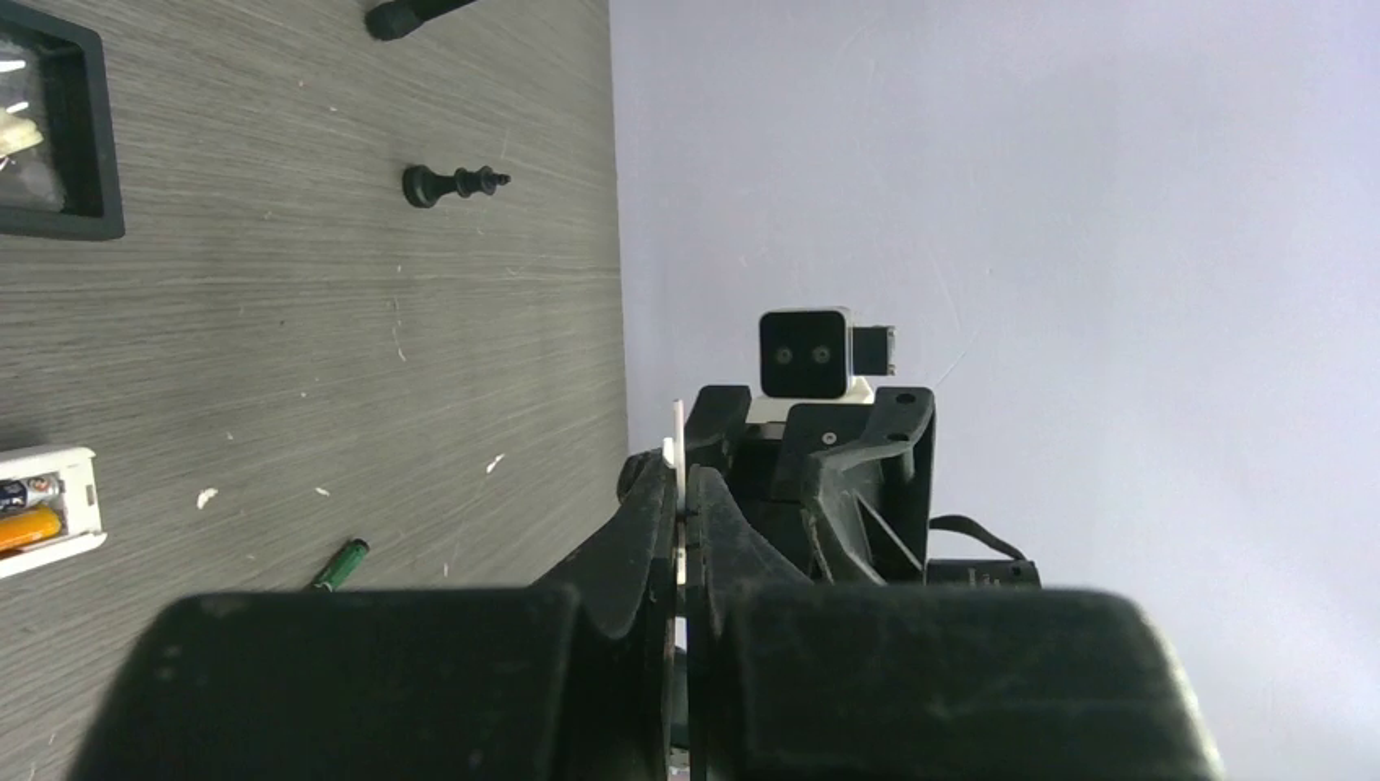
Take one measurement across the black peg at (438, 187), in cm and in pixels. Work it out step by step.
Physical size ≈ 5.9 cm
Endpoints: (401, 187), (500, 187)
Size in the image = 500 − 401 = 99 px
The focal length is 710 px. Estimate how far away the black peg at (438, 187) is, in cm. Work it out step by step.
Distance from the camera = focal length × physical size / size in the image = 710 × 5.9 / 99 = 42.3 cm
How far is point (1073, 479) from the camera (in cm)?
72.2
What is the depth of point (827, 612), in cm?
3.4
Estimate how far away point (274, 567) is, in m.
0.329
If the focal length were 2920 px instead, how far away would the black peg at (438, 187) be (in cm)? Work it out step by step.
Distance from the camera = focal length × physical size / size in the image = 2920 × 5.9 / 99 = 174.0 cm
